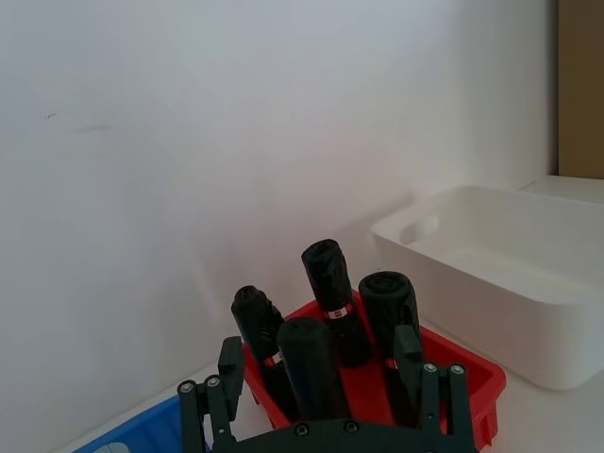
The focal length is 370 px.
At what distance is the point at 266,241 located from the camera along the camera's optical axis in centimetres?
54.1

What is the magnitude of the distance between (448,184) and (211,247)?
1.459 feet

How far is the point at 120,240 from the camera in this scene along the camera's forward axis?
1.467 ft

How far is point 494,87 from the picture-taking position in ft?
2.258

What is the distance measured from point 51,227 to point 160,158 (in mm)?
142

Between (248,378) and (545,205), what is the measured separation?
1.398 feet

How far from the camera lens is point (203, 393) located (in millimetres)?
153

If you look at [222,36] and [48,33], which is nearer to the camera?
[48,33]

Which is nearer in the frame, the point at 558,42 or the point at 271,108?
the point at 271,108

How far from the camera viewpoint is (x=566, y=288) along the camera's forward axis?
1.561ft

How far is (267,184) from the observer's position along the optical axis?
0.524m

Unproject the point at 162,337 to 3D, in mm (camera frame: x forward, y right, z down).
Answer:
(495, -188, 155)

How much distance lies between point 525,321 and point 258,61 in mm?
423

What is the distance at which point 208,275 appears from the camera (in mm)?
509

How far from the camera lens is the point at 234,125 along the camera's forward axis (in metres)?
0.485

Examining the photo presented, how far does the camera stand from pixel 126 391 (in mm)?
485

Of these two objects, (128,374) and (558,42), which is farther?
(558,42)

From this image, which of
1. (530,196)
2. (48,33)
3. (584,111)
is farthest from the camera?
(584,111)

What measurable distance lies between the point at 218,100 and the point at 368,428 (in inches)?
16.88

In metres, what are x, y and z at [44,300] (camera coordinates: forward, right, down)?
(0.420, -0.295, 0.090)

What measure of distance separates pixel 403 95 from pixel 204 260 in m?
0.401

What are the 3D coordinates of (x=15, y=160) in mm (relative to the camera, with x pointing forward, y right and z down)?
(384, -300, -63)

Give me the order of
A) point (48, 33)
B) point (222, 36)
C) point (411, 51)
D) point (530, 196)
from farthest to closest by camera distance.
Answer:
point (411, 51), point (530, 196), point (222, 36), point (48, 33)
